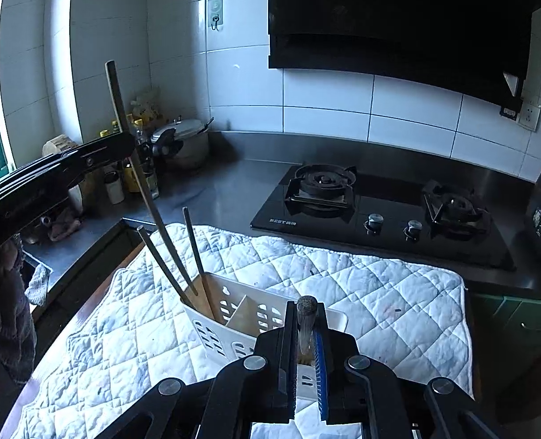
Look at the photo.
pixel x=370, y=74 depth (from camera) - 762 mm
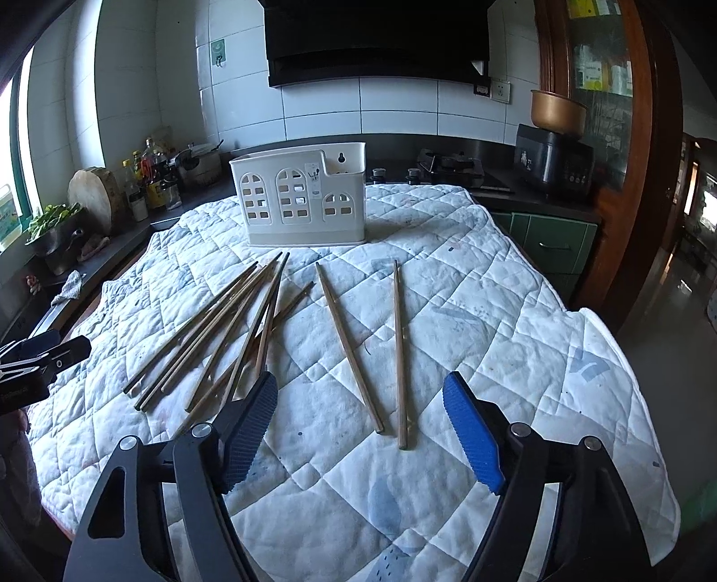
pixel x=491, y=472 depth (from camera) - 61 mm
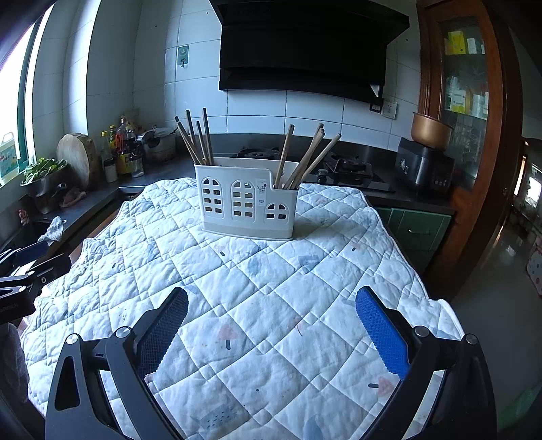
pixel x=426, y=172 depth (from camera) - 711 mm
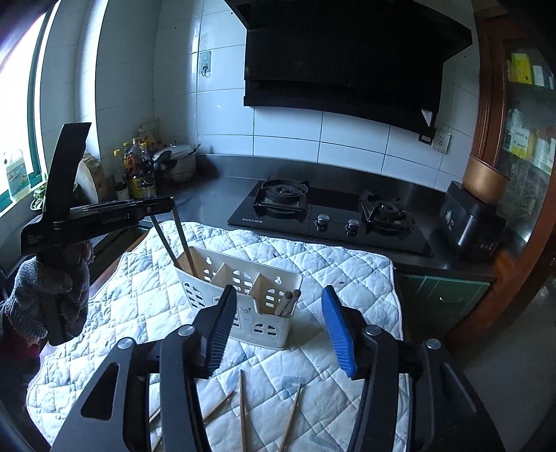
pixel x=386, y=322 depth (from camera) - 386 mm
